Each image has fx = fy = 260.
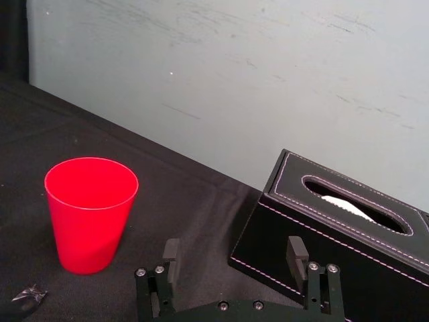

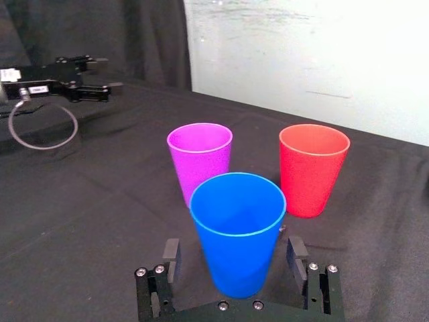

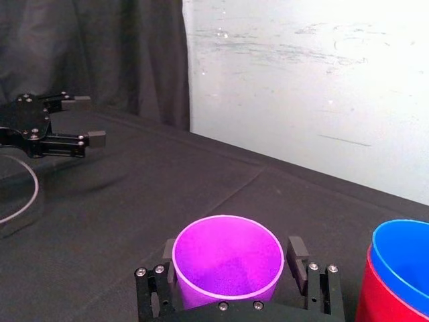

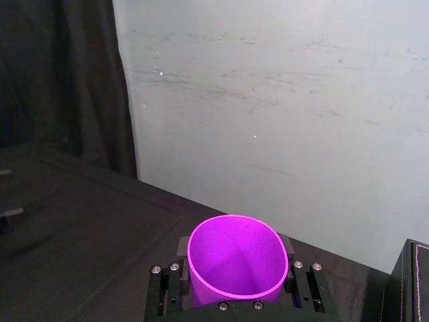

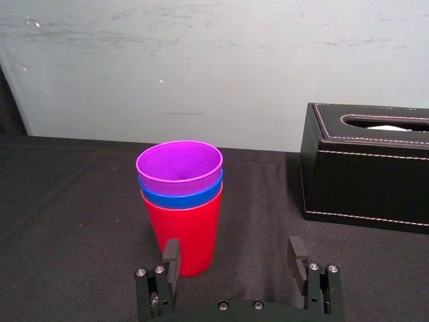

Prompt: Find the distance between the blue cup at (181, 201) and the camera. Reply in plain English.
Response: The distance between the lens and the blue cup at (181, 201) is 17.8 cm.

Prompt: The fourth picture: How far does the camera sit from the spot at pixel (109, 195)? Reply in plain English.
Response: The spot at pixel (109, 195) is at a depth of 53.0 cm.

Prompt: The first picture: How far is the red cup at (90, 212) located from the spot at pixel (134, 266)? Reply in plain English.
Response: The straight-line distance between the red cup at (90, 212) and the spot at pixel (134, 266) is 9.3 cm.

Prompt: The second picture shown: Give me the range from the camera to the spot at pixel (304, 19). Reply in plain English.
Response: Relative to the camera, the spot at pixel (304, 19) sits at a depth of 68.7 cm.

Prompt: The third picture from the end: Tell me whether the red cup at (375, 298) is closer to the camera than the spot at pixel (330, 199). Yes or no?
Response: yes

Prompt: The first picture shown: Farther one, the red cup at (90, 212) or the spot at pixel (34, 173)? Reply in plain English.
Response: Looking at the red cup at (90, 212) and the spot at pixel (34, 173), the one further back is the spot at pixel (34, 173).

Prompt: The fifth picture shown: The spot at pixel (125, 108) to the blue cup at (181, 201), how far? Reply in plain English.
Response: In the real scene, the spot at pixel (125, 108) and the blue cup at (181, 201) are separated by 65.8 cm, point to point.

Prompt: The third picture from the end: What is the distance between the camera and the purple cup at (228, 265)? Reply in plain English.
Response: Along the camera's viewing axis, the purple cup at (228, 265) is 18.7 cm out.

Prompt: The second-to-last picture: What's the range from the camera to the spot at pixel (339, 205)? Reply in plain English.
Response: The spot at pixel (339, 205) sits 67.3 cm from the camera.

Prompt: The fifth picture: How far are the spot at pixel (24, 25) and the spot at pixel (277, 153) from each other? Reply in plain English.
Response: The segment joining the spot at pixel (24, 25) and the spot at pixel (277, 153) has a length of 74.2 cm.

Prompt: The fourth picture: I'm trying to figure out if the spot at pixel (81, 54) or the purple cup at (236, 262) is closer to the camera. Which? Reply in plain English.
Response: When the spot at pixel (81, 54) and the purple cup at (236, 262) are compared by distance to the camera, the closer is the purple cup at (236, 262).

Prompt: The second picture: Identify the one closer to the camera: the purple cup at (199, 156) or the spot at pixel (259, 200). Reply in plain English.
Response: Looking at the purple cup at (199, 156) and the spot at pixel (259, 200), the camera sits closer to the spot at pixel (259, 200).

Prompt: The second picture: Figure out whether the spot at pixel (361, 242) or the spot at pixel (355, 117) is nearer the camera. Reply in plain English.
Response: Between the spot at pixel (361, 242) and the spot at pixel (355, 117), the nearer to the camera turns out to be the spot at pixel (361, 242).

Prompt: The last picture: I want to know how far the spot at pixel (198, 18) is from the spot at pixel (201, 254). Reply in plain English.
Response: The straight-line distance between the spot at pixel (198, 18) and the spot at pixel (201, 254) is 58.4 cm.

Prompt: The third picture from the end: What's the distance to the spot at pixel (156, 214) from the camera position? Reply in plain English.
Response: The image puts the spot at pixel (156, 214) at a depth of 31.3 cm.

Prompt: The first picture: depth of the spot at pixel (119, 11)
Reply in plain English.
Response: The z-distance from the camera to the spot at pixel (119, 11) is 67.4 cm.

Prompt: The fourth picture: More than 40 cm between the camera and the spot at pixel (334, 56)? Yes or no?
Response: yes

